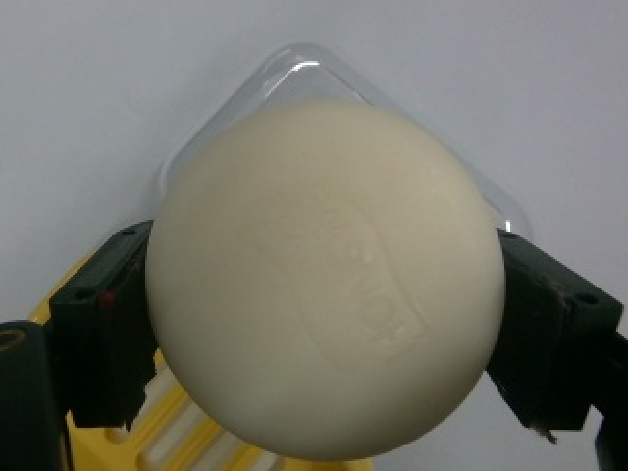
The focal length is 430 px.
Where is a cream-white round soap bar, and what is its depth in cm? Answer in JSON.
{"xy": [326, 267], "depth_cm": 7.0}
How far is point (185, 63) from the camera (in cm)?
19.2
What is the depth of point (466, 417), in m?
0.17
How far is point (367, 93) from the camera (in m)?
0.18
